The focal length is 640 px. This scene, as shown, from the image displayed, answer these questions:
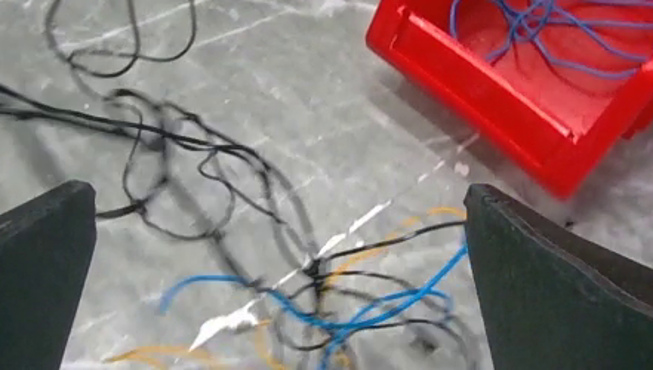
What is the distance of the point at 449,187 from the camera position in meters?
0.312

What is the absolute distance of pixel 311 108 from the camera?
0.337 m

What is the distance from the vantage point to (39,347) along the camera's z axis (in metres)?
0.120

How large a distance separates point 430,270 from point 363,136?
0.243ft

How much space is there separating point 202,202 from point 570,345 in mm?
253

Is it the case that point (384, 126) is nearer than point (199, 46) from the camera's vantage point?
Yes

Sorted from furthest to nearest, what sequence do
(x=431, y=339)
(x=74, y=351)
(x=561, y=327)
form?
(x=74, y=351) → (x=431, y=339) → (x=561, y=327)

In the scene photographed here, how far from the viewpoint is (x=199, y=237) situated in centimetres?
32.1

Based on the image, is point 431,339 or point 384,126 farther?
point 384,126

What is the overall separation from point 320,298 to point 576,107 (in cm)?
15.3

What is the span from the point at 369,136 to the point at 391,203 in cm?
3.7

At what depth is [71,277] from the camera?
0.134 metres

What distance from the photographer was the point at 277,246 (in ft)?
1.028

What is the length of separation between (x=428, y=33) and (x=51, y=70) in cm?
22.5

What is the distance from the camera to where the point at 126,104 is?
35.4 centimetres

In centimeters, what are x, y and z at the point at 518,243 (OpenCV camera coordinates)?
(3.3, 1.0, 11.5)

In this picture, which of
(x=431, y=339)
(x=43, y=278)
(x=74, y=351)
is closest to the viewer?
(x=43, y=278)

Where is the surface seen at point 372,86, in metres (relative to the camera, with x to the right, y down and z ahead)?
(0.024, -0.052, 0.336)

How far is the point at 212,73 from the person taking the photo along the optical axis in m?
0.353

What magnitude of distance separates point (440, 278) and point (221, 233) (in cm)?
10.7

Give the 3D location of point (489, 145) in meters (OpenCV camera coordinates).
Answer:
(0.079, -0.020, 0.316)

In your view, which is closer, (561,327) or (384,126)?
(561,327)

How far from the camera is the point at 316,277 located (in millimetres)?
306
